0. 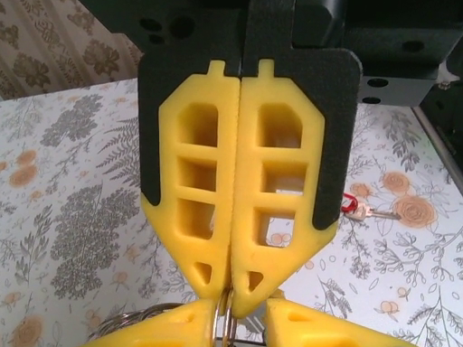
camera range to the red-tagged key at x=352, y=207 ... 0.36m
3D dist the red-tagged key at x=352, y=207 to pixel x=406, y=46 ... 0.28m
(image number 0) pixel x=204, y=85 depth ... 0.08m
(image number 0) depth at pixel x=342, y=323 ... 0.07m
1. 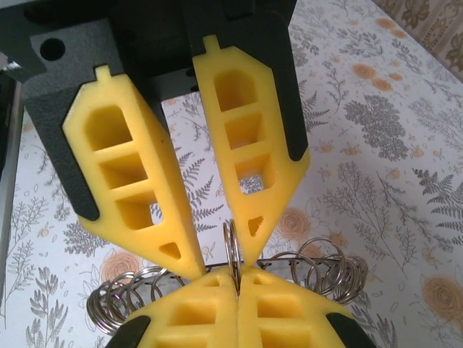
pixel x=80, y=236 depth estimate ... 0.31m
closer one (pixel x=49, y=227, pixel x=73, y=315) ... Pixel x=73, y=315
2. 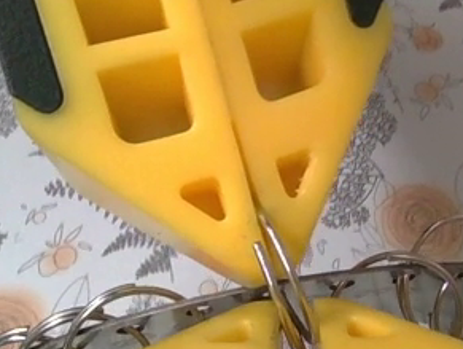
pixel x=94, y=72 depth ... 0.08m
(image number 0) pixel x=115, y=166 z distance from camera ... 0.47m
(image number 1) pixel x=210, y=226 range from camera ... 0.32m
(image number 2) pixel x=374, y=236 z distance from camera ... 0.29m
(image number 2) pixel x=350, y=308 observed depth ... 0.09m
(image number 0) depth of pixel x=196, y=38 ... 0.09m
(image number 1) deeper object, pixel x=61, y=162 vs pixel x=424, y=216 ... Pixel x=424, y=216
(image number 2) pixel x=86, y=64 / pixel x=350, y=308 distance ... 0.05m
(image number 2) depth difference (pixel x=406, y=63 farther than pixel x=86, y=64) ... 0.26m
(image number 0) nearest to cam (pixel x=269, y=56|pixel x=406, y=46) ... Pixel x=269, y=56
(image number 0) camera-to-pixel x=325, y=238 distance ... 0.08m
